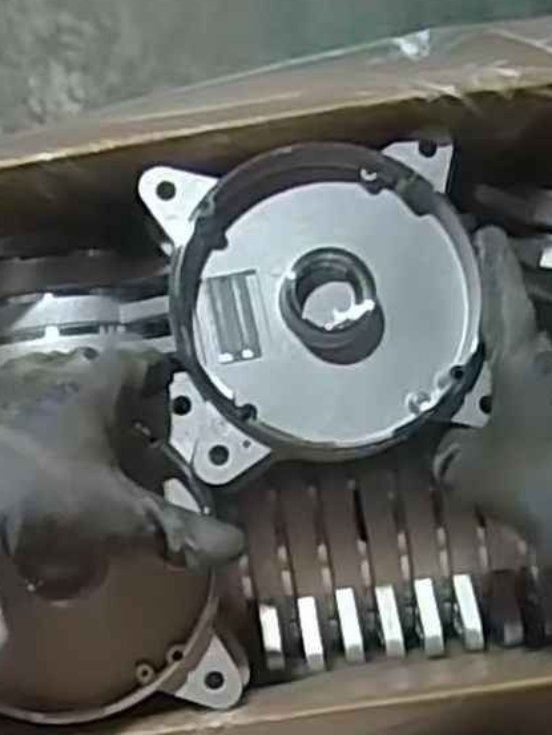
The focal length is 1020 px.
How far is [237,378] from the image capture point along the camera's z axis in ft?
1.53

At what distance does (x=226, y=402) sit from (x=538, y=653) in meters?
0.20

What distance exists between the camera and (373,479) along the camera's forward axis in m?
0.52

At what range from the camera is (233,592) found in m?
0.51

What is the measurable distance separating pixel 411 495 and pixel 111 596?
16.3 centimetres

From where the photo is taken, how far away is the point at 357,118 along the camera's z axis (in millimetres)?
486

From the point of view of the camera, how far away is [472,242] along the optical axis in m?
0.49

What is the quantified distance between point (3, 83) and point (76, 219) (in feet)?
3.42

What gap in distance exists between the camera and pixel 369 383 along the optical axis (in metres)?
0.47

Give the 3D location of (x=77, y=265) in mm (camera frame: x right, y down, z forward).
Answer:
(-105, -54, 541)

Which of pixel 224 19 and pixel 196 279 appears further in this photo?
pixel 224 19

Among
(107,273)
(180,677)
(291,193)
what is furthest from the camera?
(107,273)

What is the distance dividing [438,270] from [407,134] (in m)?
0.07

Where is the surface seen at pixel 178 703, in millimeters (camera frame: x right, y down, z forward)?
(-43, 150, 441)

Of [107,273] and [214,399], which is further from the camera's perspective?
[107,273]

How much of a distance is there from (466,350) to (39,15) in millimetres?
1179

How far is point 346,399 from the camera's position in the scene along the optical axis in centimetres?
46.8

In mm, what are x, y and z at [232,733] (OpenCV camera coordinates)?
(-19, 159, 431)

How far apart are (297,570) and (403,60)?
25.7cm

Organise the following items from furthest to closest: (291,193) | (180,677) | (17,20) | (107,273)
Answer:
(17,20), (107,273), (291,193), (180,677)

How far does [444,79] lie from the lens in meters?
0.49

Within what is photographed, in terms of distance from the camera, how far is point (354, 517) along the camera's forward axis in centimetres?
51.5

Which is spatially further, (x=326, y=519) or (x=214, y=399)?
(x=326, y=519)
